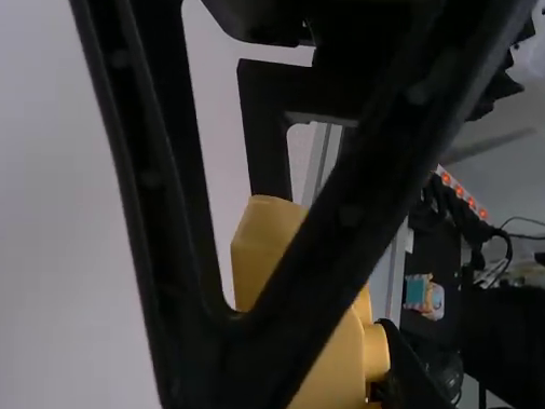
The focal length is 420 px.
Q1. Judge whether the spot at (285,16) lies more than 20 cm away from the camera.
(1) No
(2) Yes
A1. (1)

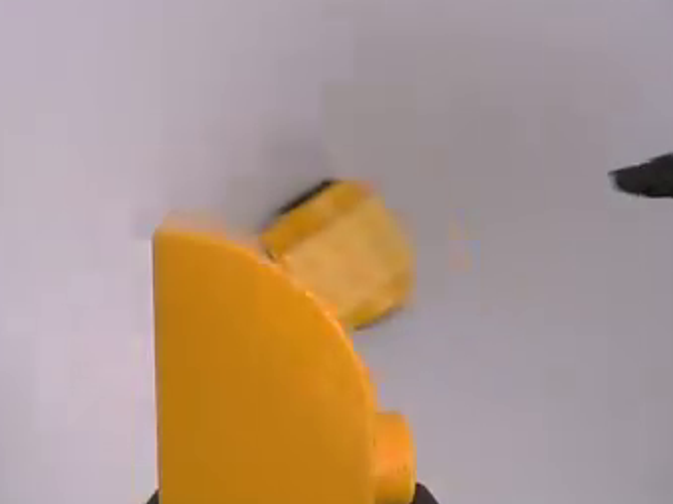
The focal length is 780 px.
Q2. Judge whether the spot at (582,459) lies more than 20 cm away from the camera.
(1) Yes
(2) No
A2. (1)

